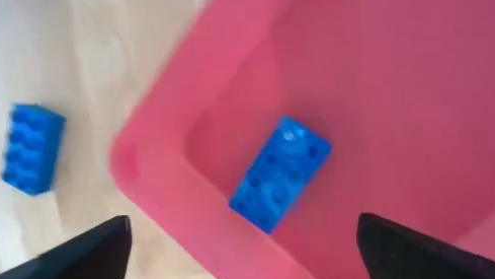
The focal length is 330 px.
Can the hand, opened 0.08 m, get around the blue block near x=292, y=155? -> Yes.
How long is the blue block near x=292, y=155 from one end to the other, in meters? Digits only. -> 0.062
